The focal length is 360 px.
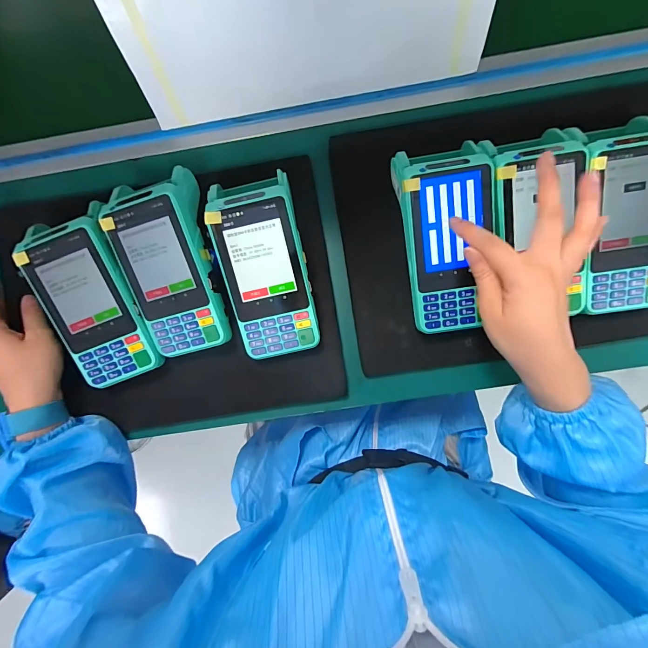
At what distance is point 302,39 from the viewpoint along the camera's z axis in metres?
0.380

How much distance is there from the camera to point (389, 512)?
10.10 inches

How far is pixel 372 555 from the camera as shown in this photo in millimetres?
230

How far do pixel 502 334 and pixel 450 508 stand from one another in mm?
136

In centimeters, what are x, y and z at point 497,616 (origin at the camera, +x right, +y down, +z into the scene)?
(9.2, 15.4, 18.8)

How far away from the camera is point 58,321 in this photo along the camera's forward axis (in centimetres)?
32.6

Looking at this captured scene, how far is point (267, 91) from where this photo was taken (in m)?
0.394

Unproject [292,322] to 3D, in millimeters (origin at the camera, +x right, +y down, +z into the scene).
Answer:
(-30, -2, 334)

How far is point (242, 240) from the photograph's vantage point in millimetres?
316

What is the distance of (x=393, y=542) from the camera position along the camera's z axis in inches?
9.25

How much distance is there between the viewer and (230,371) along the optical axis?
362 mm

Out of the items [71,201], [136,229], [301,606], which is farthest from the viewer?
[71,201]

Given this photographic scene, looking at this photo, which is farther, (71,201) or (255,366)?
(71,201)

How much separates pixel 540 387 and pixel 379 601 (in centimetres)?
19.2

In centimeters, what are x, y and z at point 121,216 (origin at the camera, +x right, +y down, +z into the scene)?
(-17.7, -9.4, 31.2)

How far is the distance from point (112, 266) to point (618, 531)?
1.451 ft

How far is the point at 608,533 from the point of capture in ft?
0.799

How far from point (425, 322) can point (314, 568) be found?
0.214 m

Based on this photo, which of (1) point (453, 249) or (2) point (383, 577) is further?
(1) point (453, 249)

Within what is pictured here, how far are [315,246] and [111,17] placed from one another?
0.804ft

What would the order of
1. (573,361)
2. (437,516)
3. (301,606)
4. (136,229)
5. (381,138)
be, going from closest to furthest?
(301,606) → (437,516) → (573,361) → (136,229) → (381,138)

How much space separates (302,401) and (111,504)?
0.681 ft

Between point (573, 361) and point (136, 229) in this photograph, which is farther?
point (136, 229)
